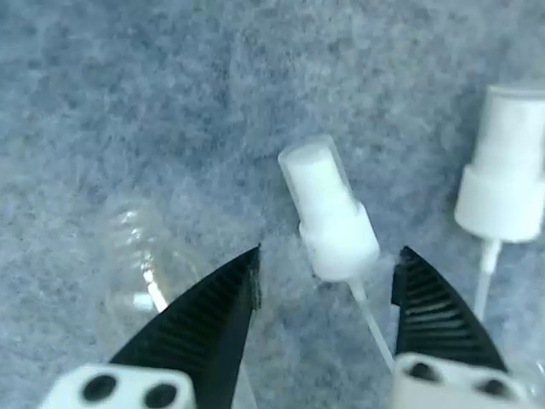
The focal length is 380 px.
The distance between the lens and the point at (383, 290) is 144 millimetres.
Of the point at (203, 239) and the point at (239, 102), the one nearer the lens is the point at (239, 102).
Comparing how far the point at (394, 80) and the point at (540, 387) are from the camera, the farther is the point at (540, 387).
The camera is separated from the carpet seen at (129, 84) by 118 millimetres.
